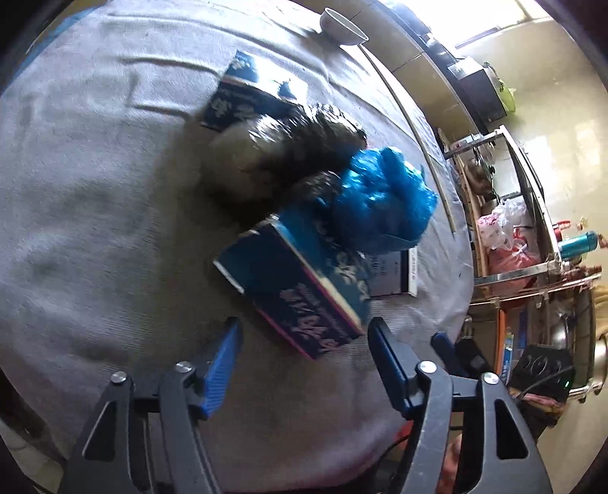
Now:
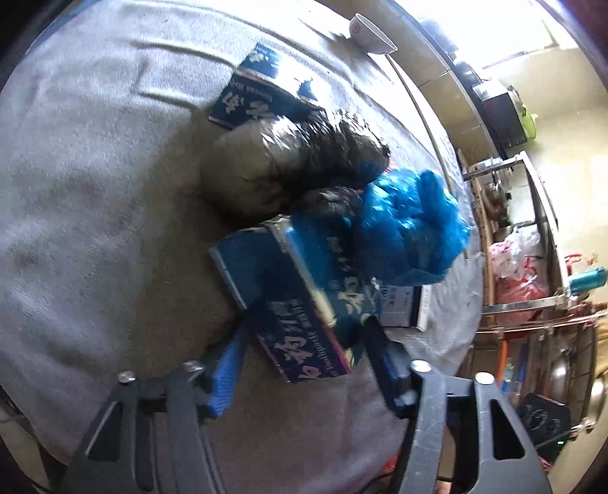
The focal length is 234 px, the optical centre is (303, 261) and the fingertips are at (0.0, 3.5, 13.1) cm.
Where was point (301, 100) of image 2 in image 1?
[282, 100]
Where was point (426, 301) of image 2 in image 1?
[414, 269]
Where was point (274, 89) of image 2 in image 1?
[258, 93]
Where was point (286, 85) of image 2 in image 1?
[267, 87]
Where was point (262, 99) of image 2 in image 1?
[247, 102]
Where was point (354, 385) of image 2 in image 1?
[357, 354]
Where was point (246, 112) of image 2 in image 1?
[234, 115]
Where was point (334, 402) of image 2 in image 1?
[341, 373]
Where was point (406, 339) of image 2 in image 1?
[401, 310]
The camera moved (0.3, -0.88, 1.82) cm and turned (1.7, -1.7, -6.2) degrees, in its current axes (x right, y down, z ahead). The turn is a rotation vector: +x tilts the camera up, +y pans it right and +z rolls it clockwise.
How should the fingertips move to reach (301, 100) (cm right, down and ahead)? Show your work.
Same point in image 1: (282, 100)
Lens distortion: too large to triangulate
Estimated depth ≈ 12.0 cm
Right of the camera ≈ -0.1 cm
Down from the camera ≈ -10.0 cm
From the fingertips = (right, down, depth) − fingertips = (-0.1, -10.0, 12.0) − (0.0, 3.5, 13.1) = (-0.1, -13.5, -1.1) cm
Between the fingers? no
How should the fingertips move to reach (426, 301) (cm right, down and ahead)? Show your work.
Same point in image 1: (414, 269)
Lens distortion: too large to triangulate
Estimated depth ≈ 15.8 cm
Right of the camera ≈ 9.3 cm
Down from the camera ≈ 3.1 cm
From the fingertips = (right, down, depth) − fingertips = (9.3, 3.1, 15.8) − (0.0, 3.5, 13.1) = (9.3, -0.4, 2.7) cm
Between the fingers? no
